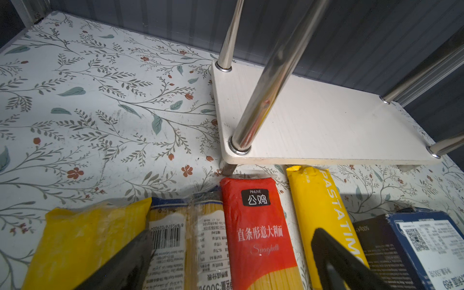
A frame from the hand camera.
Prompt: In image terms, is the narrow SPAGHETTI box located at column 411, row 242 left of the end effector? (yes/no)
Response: No

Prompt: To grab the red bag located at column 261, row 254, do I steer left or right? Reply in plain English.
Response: Relative to the gripper, the red bag located at column 261, row 254 is on the right.

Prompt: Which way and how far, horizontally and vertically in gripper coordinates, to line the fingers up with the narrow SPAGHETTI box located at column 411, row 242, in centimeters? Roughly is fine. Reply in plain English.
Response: To line the gripper up with the narrow SPAGHETTI box located at column 411, row 242 in its own frame, it should move 21 cm to the right and 9 cm down.

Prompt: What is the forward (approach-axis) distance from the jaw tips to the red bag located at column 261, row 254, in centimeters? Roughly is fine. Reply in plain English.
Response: The forward distance from the fingertips along the tool axis to the red bag located at column 261, row 254 is 5 cm.

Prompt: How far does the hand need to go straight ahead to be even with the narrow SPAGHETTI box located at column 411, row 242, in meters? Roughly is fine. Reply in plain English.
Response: The axial distance from the jaws to the narrow SPAGHETTI box located at column 411, row 242 is 0.06 m.

